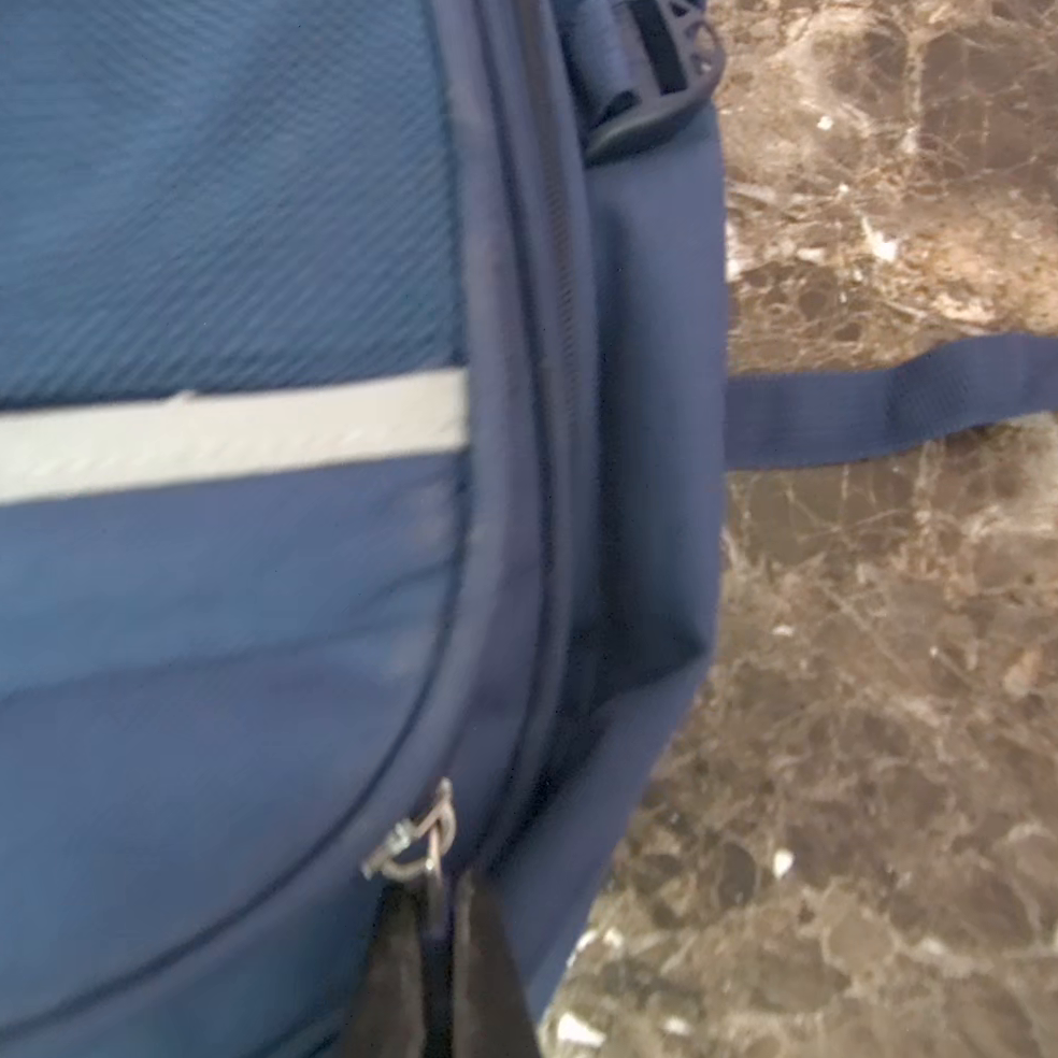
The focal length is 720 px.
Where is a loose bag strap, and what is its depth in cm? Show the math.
Location: (1002, 376)
Endpoints: (996, 335), (1010, 419)
Apparent span = √((1010 − 996)² + (419 − 335)²) = 85 px
Physical span ≈ 2.1 cm
Distance from the camera = focal length × physical span / apparent span = 720 × 2.1 / 85 = 17.8 cm
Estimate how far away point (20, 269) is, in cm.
9.5
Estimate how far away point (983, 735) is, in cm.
17.4
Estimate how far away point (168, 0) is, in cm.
10.3
